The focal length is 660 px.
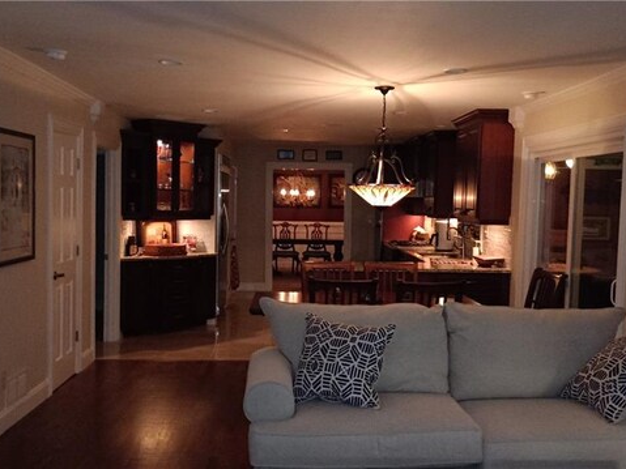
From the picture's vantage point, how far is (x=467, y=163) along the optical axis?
21.9 ft

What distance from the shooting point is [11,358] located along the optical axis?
167 inches

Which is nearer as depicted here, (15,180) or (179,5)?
(179,5)

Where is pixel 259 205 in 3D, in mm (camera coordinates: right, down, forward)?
(-849, -455, 10513)

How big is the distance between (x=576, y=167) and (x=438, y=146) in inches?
110

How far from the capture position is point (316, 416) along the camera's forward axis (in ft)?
10.2

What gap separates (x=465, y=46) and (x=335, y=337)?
1.72 meters

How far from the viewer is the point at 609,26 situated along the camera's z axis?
3.21 metres

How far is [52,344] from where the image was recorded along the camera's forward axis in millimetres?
5022

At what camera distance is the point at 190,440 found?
407 centimetres

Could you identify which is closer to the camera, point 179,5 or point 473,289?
point 179,5

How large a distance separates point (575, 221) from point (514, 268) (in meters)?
1.09

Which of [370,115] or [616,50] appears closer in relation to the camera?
[616,50]

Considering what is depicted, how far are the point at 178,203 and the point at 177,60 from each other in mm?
3484

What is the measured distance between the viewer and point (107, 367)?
5.81 m

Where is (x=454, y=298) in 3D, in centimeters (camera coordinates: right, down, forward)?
(95, 43, 447)

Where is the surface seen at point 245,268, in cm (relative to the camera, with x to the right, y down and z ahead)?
(-108, 54, 1056)

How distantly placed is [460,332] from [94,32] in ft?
8.19

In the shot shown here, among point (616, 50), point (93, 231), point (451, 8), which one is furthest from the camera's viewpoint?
point (93, 231)

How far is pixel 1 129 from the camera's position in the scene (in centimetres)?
402

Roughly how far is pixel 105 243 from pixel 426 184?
399cm

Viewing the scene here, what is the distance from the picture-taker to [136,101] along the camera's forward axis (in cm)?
581

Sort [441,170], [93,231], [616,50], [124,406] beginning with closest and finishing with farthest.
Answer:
[616,50] < [124,406] < [93,231] < [441,170]
